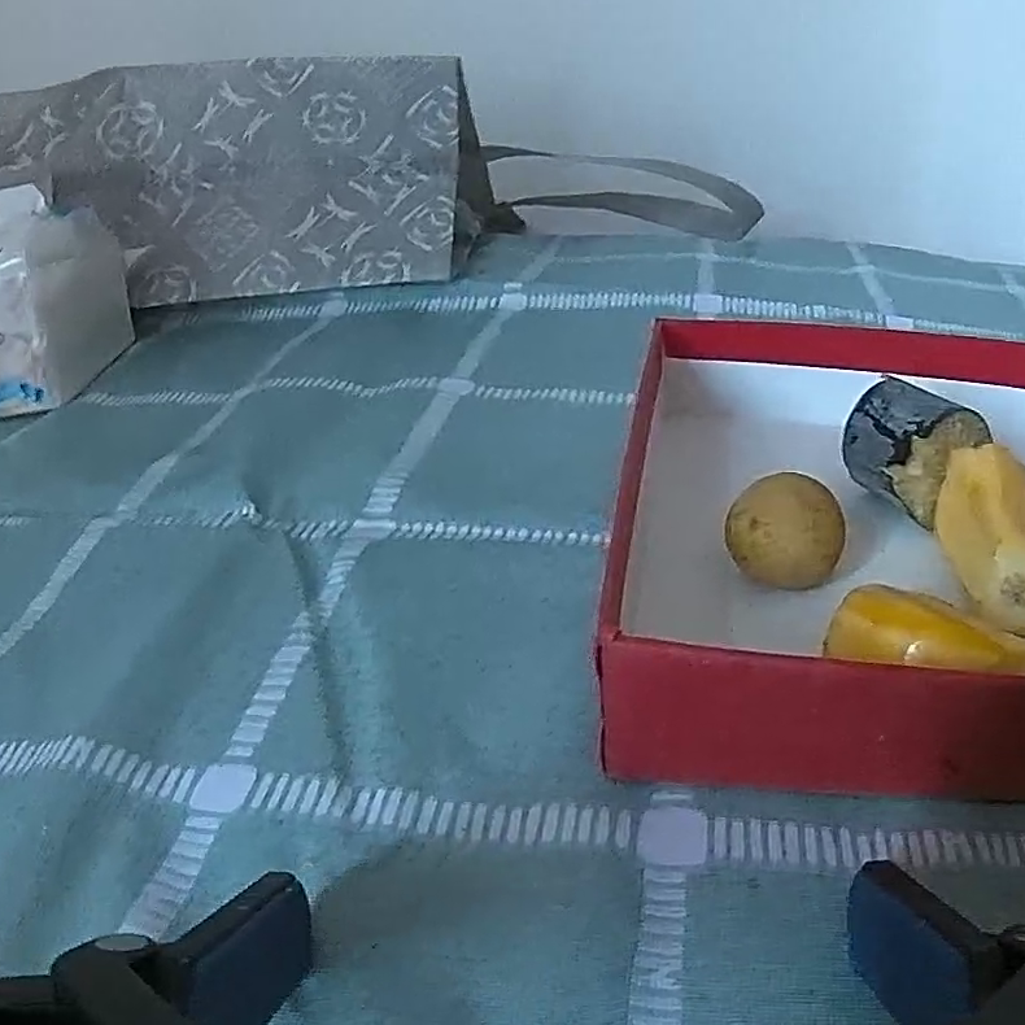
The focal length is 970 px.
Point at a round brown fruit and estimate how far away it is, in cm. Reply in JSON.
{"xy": [786, 528], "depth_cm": 22.4}
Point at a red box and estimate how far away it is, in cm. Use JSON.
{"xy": [981, 740], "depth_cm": 16.7}
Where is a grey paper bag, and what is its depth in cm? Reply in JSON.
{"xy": [254, 182], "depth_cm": 42.6}
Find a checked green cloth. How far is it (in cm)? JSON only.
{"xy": [203, 636], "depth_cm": 22.8}
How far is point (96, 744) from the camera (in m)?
0.197
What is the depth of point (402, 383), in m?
0.359
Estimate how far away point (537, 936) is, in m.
0.160
